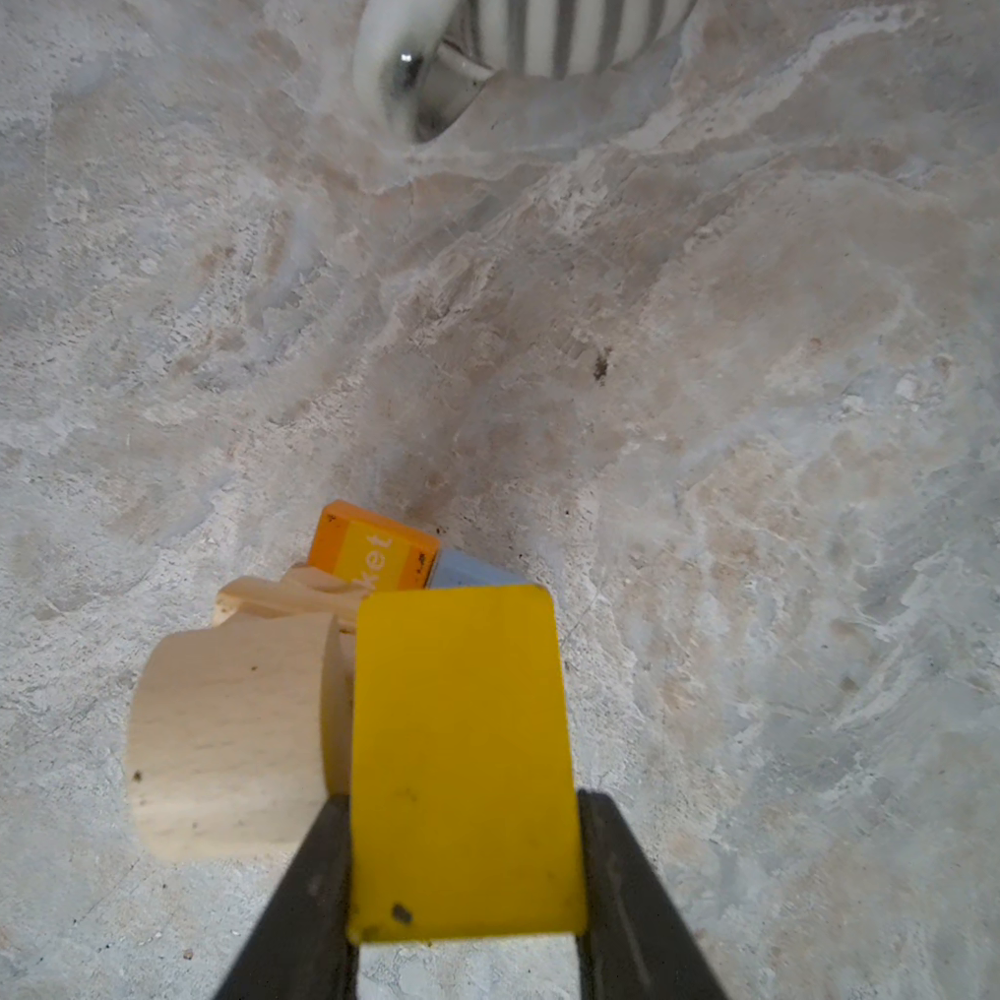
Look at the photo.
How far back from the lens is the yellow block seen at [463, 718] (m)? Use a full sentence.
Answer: Along the camera's viewing axis, the yellow block seen at [463, 718] is 0.091 m out.
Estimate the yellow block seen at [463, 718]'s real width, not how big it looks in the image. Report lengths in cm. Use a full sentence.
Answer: Width-wise, the yellow block seen at [463, 718] comes in at 2.9 cm.
